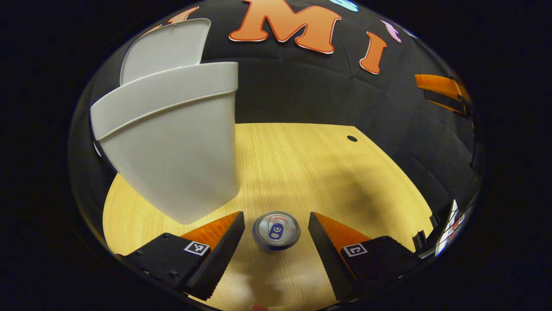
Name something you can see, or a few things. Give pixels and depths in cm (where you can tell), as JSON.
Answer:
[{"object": "pop can", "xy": [276, 231]}, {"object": "wooden table", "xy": [302, 173], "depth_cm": 38.5}, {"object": "pale grey garbage bin", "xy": [172, 150], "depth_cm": 14.4}]

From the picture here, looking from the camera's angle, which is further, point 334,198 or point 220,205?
point 334,198

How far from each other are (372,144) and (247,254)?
0.710 meters

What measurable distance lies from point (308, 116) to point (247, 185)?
0.439 meters

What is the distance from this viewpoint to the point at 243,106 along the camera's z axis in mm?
484

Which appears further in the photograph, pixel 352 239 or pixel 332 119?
pixel 332 119

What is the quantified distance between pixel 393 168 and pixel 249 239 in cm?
62.0

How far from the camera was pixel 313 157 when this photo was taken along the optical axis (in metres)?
0.444

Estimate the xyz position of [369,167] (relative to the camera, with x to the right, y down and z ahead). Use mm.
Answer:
(346, 36, 428)

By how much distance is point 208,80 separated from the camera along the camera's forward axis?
0.408 ft

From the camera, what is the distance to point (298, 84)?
445 mm

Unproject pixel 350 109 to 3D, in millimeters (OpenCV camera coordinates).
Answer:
(371, -285, 580)

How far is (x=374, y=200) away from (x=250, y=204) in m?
0.351

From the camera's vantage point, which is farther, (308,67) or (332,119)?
(332,119)

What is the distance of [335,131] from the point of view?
0.613 m

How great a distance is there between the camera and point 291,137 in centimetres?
52.1

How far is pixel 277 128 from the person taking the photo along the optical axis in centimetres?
56.4

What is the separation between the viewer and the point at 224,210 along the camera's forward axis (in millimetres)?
279
